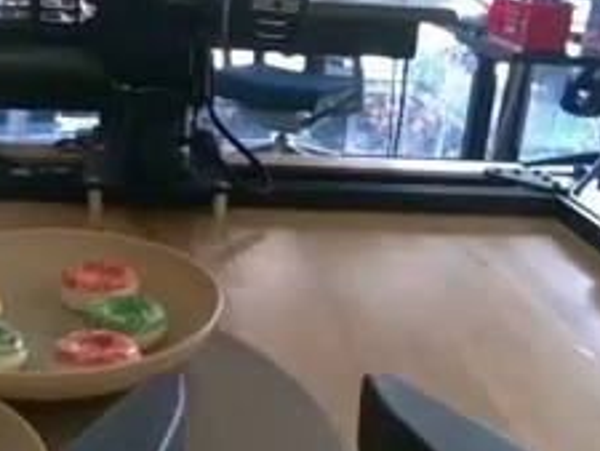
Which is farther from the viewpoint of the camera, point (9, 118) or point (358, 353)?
point (9, 118)

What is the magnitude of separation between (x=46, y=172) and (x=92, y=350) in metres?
0.33

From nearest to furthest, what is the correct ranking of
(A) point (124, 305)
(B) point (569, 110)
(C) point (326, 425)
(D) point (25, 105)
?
(C) point (326, 425) → (A) point (124, 305) → (D) point (25, 105) → (B) point (569, 110)

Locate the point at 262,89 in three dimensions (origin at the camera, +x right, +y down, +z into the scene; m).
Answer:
(-0.101, -0.344, 2.227)

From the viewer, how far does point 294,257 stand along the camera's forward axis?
652 millimetres

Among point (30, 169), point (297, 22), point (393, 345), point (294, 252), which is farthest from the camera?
point (30, 169)

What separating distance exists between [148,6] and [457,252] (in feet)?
1.01

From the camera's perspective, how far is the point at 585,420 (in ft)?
1.54

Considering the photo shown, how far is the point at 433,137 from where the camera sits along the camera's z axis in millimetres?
3201

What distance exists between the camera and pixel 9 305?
50.4 cm

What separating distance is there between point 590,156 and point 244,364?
348.1cm

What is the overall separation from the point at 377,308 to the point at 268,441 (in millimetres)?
184

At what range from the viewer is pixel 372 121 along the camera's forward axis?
122.92 inches

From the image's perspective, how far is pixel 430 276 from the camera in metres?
0.64

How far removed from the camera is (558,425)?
0.46 meters

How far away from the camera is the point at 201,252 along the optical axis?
2.113 feet

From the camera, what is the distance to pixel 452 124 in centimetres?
319.8

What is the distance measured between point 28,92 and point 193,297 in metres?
0.51

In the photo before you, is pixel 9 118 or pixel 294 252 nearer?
pixel 294 252

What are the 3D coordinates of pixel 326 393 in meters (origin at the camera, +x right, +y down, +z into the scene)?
(0.013, 0.090, 0.466)

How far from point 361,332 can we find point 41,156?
14.62 inches

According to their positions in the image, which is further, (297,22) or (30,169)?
(30,169)

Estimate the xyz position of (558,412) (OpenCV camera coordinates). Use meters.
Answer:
(0.135, 0.100, 0.472)
